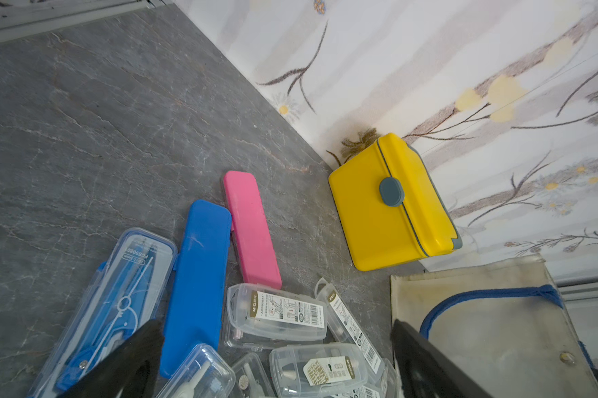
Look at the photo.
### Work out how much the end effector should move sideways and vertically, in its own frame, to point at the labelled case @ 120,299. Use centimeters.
12.4 centimetres to the left, then 5.8 centimetres down.

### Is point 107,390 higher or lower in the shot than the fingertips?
Lower.

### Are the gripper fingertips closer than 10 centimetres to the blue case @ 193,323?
No.

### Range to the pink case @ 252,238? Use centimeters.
28.4 centimetres.

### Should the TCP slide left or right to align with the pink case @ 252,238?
Left.

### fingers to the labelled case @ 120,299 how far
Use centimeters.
15.1 centimetres.

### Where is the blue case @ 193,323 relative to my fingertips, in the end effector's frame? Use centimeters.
7.5 centimetres to the left, then 9.7 centimetres down, then 7.4 centimetres forward.

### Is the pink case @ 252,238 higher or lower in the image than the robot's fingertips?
Higher.

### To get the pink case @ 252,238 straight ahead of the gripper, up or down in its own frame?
Down.

